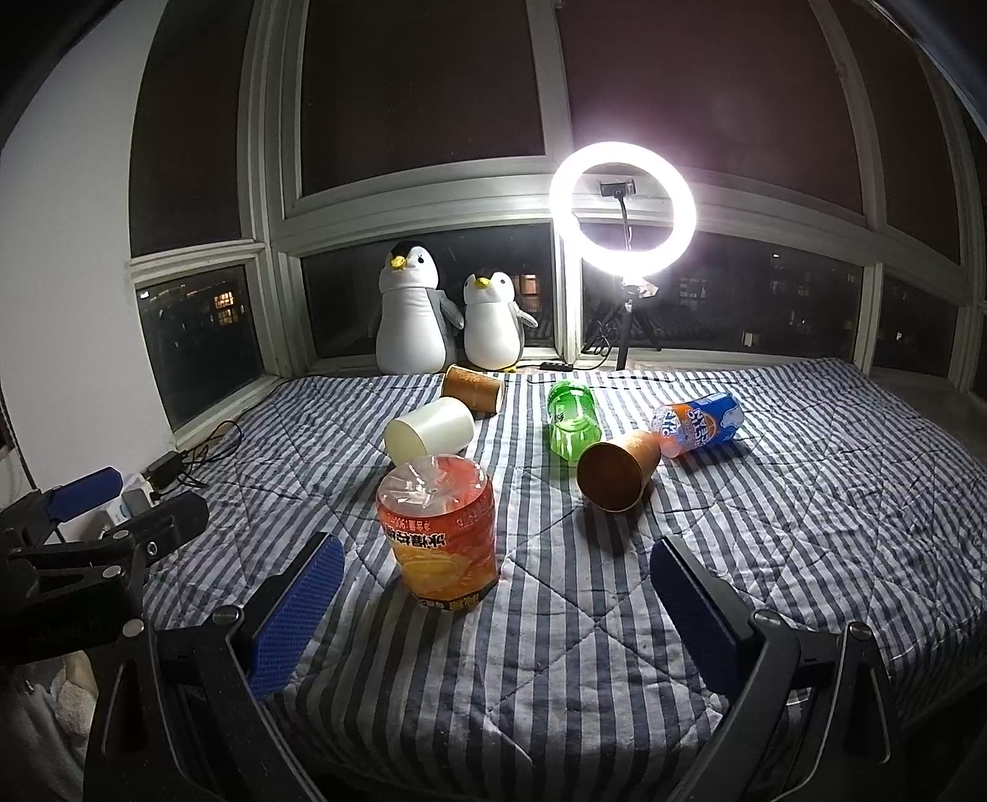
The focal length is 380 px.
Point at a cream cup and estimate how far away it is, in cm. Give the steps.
Position in the image: (430, 429)
Edges: (383, 439), (474, 420)
Apparent size = √((474 - 383)² + (439 - 420)²) = 93 px
Real size ≈ 11.4 cm
Distance from the camera = focal length × real size / apparent size = 380 × 11.4 / 93 = 46.6 cm
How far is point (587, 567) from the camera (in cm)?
30.1
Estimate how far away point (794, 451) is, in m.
0.41
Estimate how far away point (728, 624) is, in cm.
6.5
